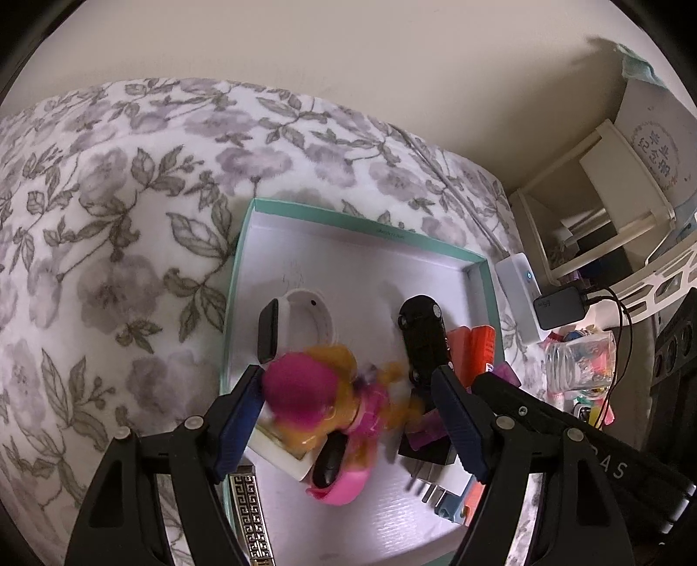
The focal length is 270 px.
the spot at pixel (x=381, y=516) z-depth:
15.5 cm
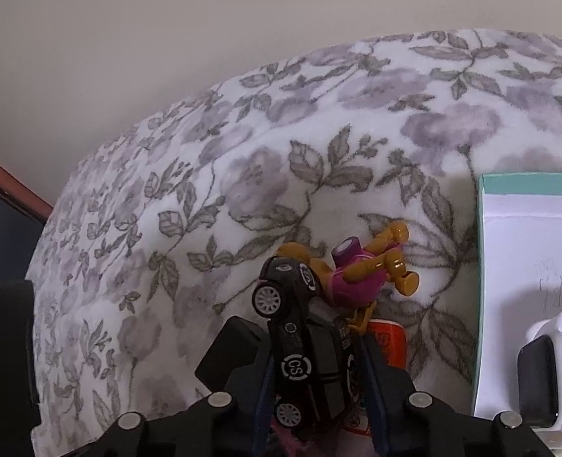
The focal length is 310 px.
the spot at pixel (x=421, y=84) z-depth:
21.2 cm
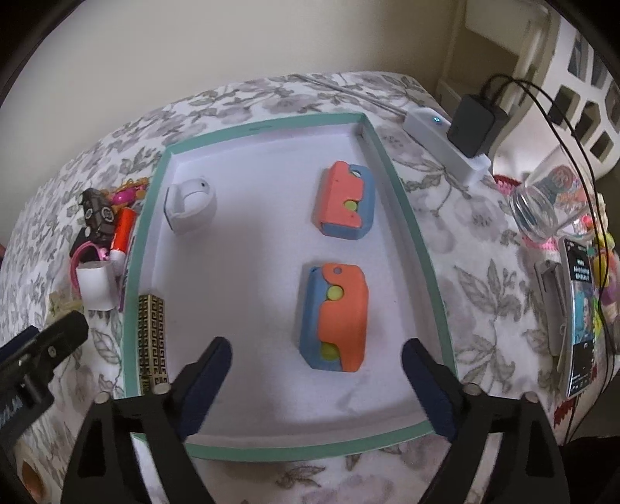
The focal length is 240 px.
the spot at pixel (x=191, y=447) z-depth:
11.4 cm
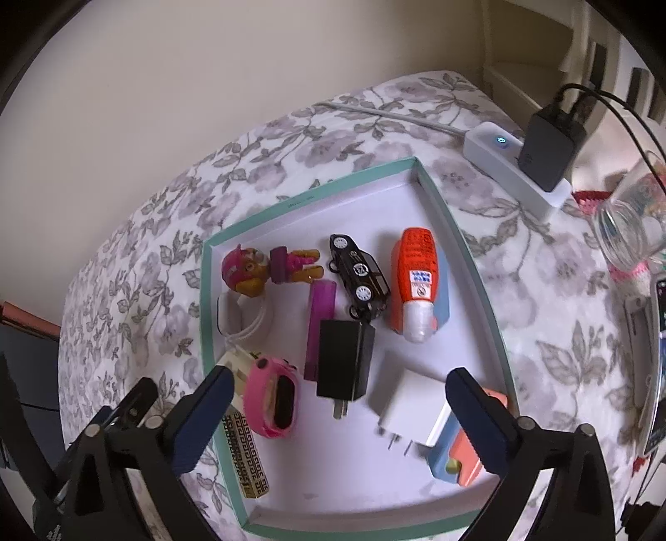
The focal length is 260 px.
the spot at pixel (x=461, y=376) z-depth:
9.2 cm
